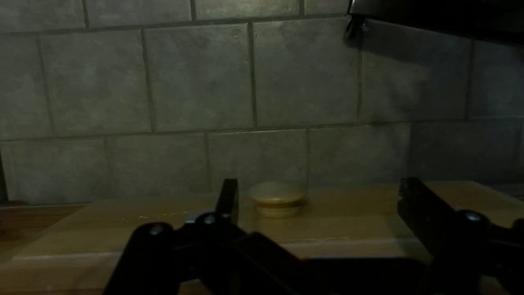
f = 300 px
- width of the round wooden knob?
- 3.8 cm
